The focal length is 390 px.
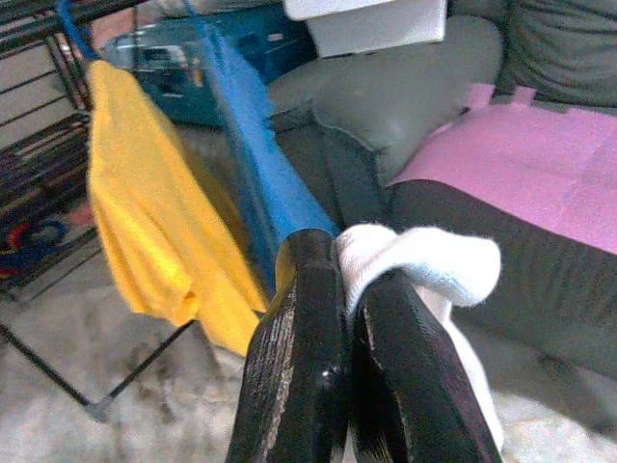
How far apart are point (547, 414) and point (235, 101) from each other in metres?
0.798

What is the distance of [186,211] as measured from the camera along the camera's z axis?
1.755 ft

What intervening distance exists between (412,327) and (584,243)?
23.07 inches

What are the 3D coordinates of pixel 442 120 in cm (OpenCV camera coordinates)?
(27.1, -22.3, 79.4)

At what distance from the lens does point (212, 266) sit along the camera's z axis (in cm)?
56.5

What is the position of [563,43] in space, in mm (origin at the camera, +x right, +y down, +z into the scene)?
(536, -391, 820)

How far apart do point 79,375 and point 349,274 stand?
3.870ft

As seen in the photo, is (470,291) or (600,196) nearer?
(470,291)

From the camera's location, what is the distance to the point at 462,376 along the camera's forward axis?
2.35 inches

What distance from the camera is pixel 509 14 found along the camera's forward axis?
0.911 m

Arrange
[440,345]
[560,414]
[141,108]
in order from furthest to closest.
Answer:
[560,414] → [141,108] → [440,345]

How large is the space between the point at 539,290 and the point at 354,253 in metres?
0.664

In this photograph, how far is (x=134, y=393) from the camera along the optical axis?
37.28 inches

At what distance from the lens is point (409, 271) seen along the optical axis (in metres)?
0.074

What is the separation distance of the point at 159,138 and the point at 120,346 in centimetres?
78.2

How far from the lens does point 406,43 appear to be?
86.1 cm

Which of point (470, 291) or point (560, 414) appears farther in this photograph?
point (560, 414)

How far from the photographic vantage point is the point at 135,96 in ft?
1.578

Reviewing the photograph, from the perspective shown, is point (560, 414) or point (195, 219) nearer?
point (195, 219)

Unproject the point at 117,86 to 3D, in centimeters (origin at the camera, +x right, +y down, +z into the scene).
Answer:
(-22.9, -17.0, 46.3)

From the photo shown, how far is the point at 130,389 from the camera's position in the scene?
0.956 m

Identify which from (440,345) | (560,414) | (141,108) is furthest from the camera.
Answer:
(560,414)

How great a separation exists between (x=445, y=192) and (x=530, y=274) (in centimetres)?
18.6
